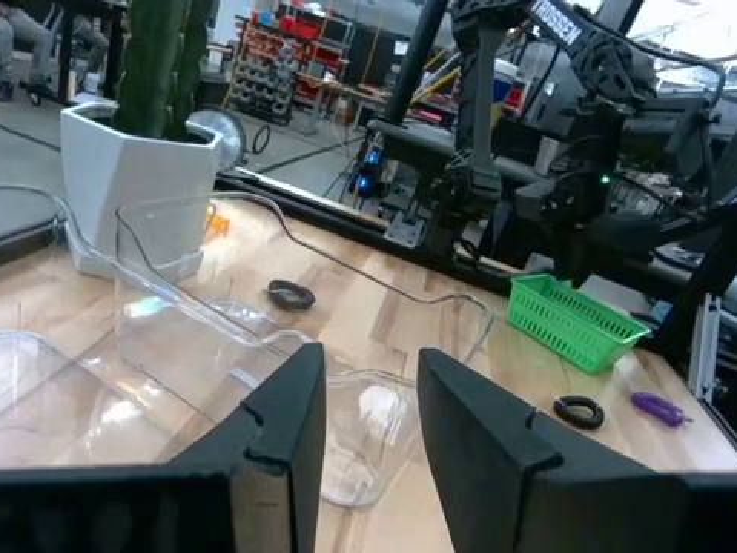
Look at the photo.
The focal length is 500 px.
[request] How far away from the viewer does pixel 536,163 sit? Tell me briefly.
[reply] Looks like 962 mm.
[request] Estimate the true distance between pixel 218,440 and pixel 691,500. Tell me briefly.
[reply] Approximately 50 mm.
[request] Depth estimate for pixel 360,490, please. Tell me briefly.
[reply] The depth is 274 mm.
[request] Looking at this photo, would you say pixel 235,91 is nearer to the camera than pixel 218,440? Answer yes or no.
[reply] No.
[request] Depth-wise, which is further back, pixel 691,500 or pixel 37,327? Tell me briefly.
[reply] Pixel 37,327, by depth.
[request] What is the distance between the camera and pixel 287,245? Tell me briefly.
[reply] It's roughly 517 mm from the lens.
